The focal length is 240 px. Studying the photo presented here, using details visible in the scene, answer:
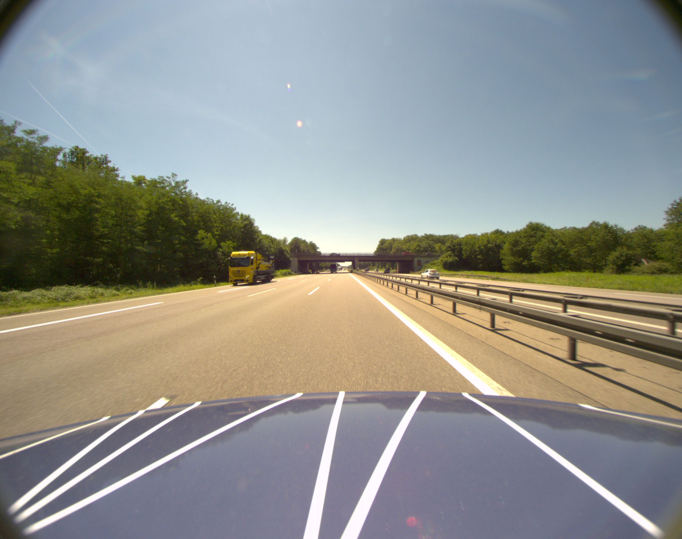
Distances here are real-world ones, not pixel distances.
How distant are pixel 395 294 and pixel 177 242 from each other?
34.5 metres

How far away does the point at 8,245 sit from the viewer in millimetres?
16934

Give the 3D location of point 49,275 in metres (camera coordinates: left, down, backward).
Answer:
(23.52, 0.28, -19.26)

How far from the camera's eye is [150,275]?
2750cm

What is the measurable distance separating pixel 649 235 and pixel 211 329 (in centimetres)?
7645

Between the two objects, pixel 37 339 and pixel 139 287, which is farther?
pixel 139 287

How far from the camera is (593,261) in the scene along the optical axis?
5206cm

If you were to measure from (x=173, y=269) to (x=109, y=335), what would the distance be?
30237 mm

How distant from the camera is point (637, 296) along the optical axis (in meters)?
15.4

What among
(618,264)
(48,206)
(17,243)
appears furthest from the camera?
(618,264)

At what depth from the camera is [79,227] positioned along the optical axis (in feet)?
79.3

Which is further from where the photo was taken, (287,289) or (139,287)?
(139,287)

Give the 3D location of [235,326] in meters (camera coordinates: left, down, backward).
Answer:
(3.26, 1.65, -7.31)

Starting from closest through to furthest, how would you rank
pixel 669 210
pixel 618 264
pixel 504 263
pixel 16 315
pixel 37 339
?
pixel 37 339 → pixel 16 315 → pixel 669 210 → pixel 618 264 → pixel 504 263

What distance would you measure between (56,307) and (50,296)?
2.63 metres

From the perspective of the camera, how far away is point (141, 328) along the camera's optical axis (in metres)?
7.34

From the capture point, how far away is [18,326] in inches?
329

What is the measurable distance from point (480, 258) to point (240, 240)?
7005 cm

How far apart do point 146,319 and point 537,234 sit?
74.5 meters

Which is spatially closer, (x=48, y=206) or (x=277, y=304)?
(x=277, y=304)

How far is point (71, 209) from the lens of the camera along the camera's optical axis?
70.5ft

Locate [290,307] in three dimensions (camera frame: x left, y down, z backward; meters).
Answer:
(2.32, 1.55, -10.73)

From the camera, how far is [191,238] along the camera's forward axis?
112 feet
